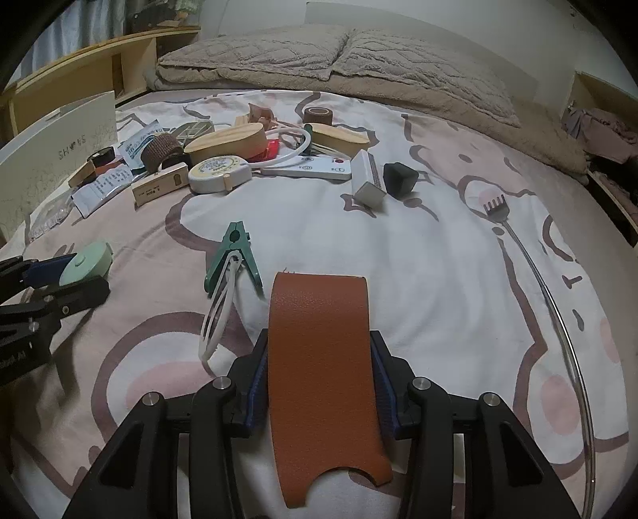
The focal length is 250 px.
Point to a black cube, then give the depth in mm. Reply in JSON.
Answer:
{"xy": [398, 178], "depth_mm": 187}

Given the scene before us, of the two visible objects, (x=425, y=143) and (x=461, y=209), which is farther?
(x=425, y=143)

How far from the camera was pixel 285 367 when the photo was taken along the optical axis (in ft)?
0.295

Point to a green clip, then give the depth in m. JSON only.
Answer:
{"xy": [246, 251], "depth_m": 0.135}

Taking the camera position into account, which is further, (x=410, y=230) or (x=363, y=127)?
(x=363, y=127)

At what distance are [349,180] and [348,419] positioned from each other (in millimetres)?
188

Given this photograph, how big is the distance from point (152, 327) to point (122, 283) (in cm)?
4.5

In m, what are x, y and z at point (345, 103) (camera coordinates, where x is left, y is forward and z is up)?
(-0.043, 0.340, 0.289)

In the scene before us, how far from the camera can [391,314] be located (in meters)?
0.126

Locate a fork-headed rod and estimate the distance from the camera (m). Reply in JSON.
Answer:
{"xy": [496, 212], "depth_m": 0.211}

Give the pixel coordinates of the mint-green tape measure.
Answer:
(85, 266)

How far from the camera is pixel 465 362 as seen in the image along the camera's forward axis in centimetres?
11.0

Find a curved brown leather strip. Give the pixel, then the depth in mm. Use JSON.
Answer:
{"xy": [319, 359], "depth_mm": 92}

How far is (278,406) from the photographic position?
0.083m

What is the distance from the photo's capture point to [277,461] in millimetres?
71

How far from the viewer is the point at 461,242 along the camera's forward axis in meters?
0.172

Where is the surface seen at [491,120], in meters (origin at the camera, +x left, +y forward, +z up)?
(-0.607, 0.581, 0.549)

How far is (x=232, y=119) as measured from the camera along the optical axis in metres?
0.319

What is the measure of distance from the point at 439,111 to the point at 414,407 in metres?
0.871

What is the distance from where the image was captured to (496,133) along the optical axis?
0.600 metres

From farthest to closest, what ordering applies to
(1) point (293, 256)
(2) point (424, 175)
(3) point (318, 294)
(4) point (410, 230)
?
(2) point (424, 175), (4) point (410, 230), (1) point (293, 256), (3) point (318, 294)

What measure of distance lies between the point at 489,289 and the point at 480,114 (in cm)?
83.7
